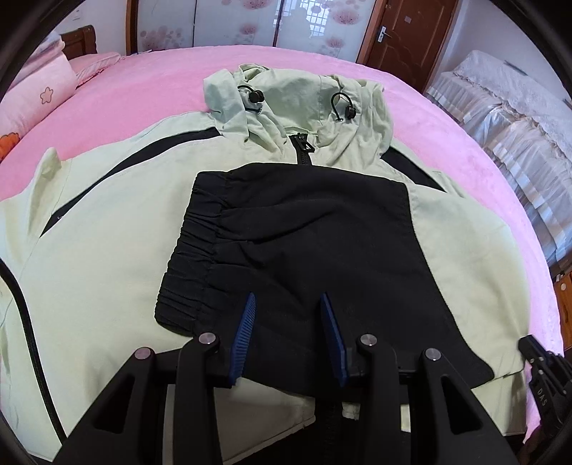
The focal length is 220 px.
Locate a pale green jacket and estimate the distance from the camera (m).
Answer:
(100, 233), 0.113 m

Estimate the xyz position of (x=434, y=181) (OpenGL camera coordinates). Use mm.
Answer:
(173, 71, -205)

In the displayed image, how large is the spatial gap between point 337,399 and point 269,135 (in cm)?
22.6

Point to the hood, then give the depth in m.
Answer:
(297, 97), 0.221 m

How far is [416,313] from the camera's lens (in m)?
0.121

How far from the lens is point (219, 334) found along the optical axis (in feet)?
0.254

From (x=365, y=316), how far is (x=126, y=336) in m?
0.134

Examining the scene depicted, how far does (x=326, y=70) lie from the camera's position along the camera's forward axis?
54.9cm

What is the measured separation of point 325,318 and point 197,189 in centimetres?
11.2

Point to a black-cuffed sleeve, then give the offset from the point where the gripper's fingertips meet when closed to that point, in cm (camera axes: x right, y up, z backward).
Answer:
(286, 233), offset (0.1, 4.1, -0.8)

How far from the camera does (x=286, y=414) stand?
0.082 m

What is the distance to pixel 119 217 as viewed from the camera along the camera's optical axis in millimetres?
122

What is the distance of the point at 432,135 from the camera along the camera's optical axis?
347 millimetres

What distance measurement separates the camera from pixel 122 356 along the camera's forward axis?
0.262 ft

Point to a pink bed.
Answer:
[107, 107]

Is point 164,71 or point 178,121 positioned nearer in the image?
point 178,121

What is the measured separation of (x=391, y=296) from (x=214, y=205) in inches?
4.96

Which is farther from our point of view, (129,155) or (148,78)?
(148,78)

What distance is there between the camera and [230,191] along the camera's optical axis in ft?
0.465

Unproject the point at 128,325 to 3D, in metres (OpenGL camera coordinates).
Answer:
(-0.084, -0.044, -0.090)

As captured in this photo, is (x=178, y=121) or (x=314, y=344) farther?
(x=178, y=121)
